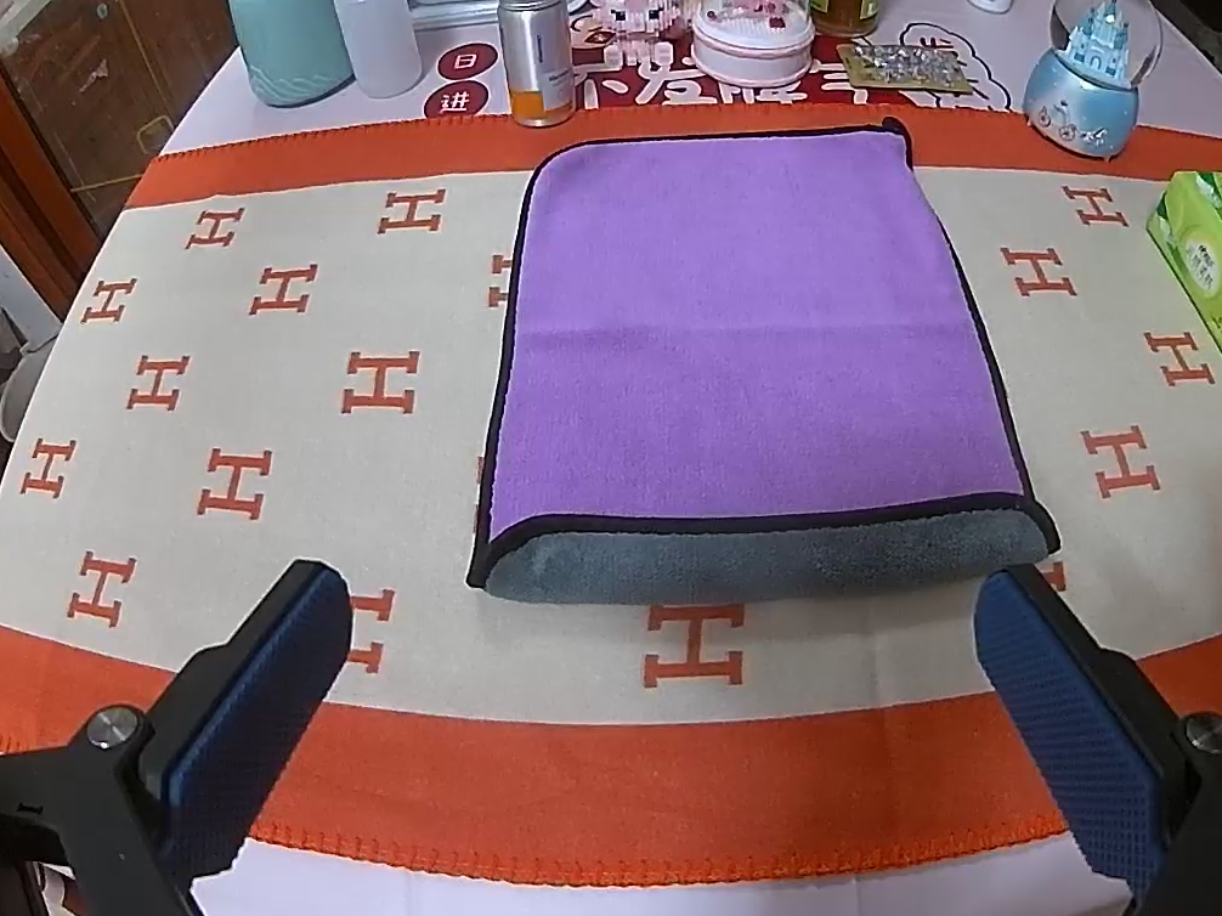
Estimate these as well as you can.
Q1. With the gripper opened to 0.5 metres, will the purple towel fit between the fingers? (Y/N)
A1. Y.

Q2. Which has the lower depth value, the purple towel or the snow globe near (751,24)?
A2. The purple towel.

